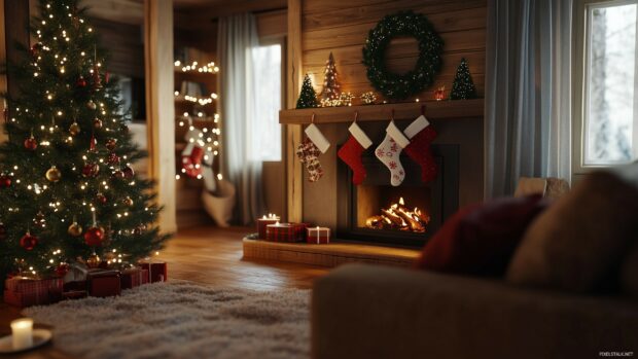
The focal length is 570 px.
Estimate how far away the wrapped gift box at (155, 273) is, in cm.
366.6
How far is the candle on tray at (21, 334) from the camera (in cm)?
234.4
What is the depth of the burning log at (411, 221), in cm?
436.3
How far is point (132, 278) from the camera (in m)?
3.500
